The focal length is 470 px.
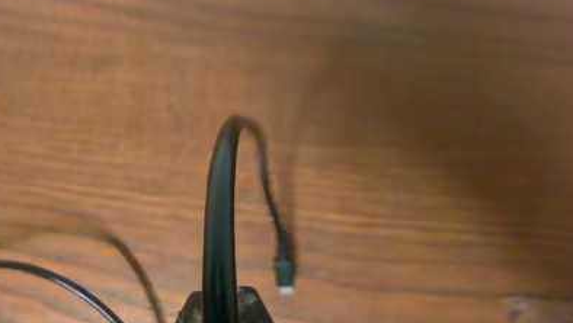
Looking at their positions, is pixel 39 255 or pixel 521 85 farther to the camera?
pixel 521 85

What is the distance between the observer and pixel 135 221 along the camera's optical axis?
0.912 feet

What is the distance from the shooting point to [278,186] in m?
0.289

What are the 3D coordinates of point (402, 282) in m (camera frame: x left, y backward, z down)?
(-0.065, -0.284, 0.070)

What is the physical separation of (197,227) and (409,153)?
0.136m

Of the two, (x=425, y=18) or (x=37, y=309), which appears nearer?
(x=37, y=309)

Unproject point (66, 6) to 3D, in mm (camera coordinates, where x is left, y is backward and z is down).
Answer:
(149, -301, -105)

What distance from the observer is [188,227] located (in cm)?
28.0

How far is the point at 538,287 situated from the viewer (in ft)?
0.952

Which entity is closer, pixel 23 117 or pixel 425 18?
pixel 23 117

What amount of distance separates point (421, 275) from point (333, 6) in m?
0.175

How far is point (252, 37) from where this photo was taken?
30.6cm

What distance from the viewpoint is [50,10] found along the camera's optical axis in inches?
11.79

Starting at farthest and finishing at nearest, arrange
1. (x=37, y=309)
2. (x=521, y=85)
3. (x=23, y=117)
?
(x=521, y=85) → (x=23, y=117) → (x=37, y=309)

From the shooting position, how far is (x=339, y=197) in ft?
0.954

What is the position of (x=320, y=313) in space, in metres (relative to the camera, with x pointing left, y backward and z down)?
(-0.019, -0.277, 0.088)

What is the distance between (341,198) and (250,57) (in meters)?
0.105

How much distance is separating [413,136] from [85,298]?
221 millimetres

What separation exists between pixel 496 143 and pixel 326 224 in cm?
11.4

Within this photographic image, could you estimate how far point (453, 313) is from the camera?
0.283 meters

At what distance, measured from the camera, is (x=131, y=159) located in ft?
0.935

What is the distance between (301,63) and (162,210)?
0.127m

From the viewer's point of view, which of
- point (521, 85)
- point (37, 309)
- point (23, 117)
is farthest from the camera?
point (521, 85)
